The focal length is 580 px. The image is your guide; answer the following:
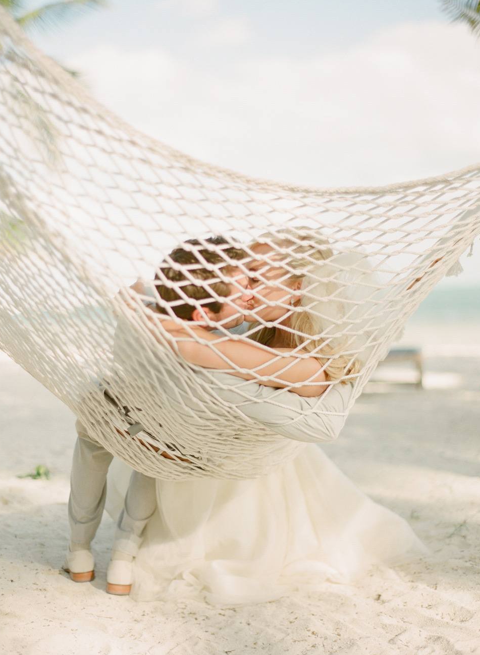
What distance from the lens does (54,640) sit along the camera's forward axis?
1.14 meters

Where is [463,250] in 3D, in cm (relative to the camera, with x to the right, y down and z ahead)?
(50, -17, 131)

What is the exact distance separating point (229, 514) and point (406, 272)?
749 millimetres

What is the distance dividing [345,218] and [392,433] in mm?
2261

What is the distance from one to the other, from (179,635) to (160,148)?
100 cm

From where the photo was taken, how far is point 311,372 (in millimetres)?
1183

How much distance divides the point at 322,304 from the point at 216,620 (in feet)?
2.46

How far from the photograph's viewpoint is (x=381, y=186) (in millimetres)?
1149

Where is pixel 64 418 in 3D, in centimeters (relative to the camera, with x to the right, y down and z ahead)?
(-114, 59, 372)

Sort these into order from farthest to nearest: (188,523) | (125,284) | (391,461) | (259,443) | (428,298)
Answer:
(428,298) > (391,461) > (188,523) > (259,443) > (125,284)

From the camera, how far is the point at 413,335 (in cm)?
1339

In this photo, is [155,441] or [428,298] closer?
[155,441]

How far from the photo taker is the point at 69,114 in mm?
970

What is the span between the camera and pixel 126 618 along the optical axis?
1291mm

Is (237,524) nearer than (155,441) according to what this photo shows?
No

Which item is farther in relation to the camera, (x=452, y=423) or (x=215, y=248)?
(x=452, y=423)

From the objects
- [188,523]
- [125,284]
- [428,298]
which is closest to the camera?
[125,284]

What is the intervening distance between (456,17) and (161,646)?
419 centimetres

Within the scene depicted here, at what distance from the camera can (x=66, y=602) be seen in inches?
52.6

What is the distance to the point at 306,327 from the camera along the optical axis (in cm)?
122

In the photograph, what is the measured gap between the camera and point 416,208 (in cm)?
124

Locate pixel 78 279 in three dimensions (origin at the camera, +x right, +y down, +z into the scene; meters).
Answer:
(-0.29, -0.09, 1.02)

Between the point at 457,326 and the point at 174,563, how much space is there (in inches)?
592
